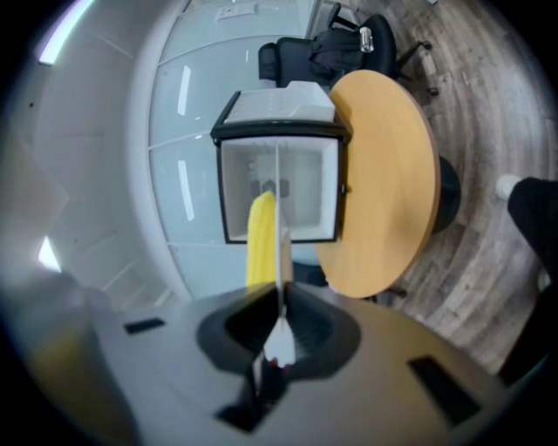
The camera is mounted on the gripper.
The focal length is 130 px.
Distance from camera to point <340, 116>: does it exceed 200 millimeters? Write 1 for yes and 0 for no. 1
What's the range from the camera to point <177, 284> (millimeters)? It's roughly 1483 millimeters from the lens.
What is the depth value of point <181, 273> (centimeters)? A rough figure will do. The camera is 141 centimeters from point <181, 273>.
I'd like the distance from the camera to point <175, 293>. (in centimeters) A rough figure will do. About 155 centimeters.
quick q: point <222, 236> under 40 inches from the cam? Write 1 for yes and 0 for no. 0
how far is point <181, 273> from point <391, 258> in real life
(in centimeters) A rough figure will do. Roughly 203 centimeters in a straight line.
